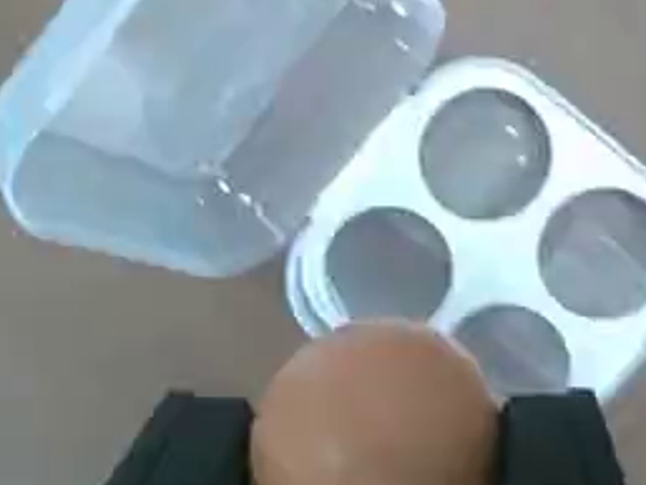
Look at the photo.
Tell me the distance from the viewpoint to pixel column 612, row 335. I'd say 28.9 centimeters.
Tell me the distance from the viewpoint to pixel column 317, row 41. I'd say 28.5 centimeters.
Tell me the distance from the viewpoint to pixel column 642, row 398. I'd say 32.2 centimeters.
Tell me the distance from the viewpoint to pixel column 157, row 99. I'd say 26.5 centimeters.
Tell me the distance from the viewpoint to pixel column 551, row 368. I'd say 30.3 centimeters.
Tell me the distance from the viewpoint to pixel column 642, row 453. I'd say 32.5 centimeters.
